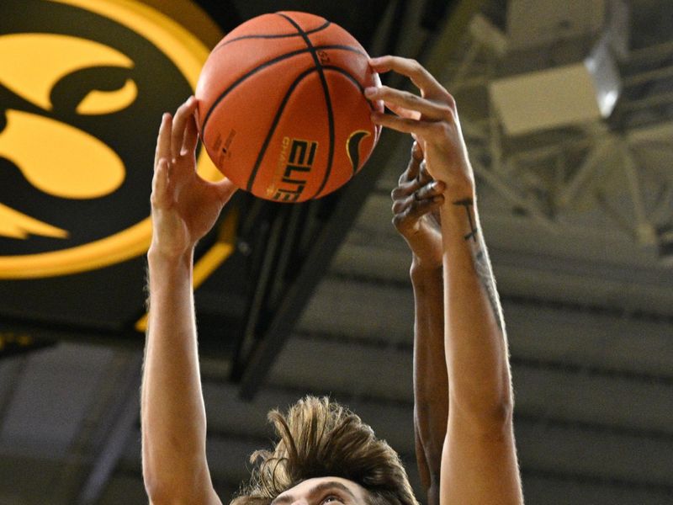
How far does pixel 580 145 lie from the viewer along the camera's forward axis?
9.20 meters

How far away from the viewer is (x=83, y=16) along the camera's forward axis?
4.20 metres

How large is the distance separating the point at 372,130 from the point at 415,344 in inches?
20.6

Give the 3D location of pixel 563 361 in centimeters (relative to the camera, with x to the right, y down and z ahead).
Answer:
(295, 142, 1365)

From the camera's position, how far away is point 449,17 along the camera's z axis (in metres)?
3.91

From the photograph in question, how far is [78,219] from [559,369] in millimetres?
9645

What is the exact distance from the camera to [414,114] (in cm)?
215

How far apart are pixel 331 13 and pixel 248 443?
36.7 ft

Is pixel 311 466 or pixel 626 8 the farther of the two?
pixel 626 8

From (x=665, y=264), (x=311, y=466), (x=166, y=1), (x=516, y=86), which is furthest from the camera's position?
(x=665, y=264)

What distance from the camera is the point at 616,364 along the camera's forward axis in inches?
540

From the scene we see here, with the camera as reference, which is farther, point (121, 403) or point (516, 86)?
point (121, 403)

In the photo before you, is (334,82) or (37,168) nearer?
(334,82)

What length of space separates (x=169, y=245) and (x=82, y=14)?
6.86ft

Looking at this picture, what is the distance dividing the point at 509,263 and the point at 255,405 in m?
4.22

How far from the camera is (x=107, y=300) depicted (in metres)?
5.82

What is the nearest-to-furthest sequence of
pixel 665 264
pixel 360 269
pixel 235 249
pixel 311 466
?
pixel 311 466, pixel 235 249, pixel 665 264, pixel 360 269

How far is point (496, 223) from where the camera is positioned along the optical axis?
11.5 meters

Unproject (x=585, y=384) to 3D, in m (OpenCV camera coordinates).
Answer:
(3.33, 1.76, 14.03)

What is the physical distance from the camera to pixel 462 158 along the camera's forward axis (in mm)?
2027

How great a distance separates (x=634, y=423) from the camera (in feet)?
47.6

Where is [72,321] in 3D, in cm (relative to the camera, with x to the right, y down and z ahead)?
(-151, 39, 601)

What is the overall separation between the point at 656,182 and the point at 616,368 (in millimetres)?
4706
